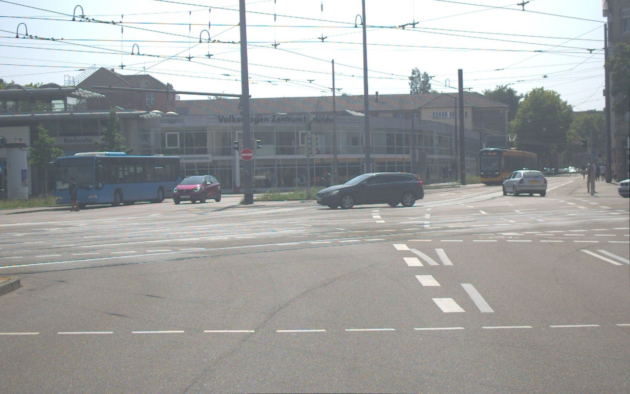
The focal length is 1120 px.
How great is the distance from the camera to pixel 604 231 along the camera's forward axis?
86.3 feet

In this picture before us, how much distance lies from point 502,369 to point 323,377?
1.51 meters

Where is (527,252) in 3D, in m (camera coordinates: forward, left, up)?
(21.06, -4.01, -1.10)

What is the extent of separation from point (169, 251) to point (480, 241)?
658cm

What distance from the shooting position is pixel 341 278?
16.6 metres

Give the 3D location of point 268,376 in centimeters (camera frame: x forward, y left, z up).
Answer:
(865, 34, -140)

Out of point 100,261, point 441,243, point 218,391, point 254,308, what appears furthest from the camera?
point 441,243

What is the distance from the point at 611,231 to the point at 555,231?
1.28 m

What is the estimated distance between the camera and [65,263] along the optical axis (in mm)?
19210

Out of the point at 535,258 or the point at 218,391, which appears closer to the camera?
the point at 218,391

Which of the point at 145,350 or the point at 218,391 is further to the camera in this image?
the point at 145,350

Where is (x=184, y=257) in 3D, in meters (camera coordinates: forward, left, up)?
(19.97, 2.29, -1.15)

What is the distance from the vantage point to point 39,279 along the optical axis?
16290 millimetres

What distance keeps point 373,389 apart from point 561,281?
871cm

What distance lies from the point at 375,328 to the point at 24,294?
204 inches

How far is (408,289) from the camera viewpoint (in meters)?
15.3

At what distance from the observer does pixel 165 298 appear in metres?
14.2

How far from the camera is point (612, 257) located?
20.0m

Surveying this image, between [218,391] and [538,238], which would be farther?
[538,238]

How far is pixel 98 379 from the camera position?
27.8ft

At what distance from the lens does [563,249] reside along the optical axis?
2170cm

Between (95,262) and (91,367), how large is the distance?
10275mm

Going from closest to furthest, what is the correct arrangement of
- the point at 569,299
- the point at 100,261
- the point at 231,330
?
the point at 231,330 → the point at 569,299 → the point at 100,261
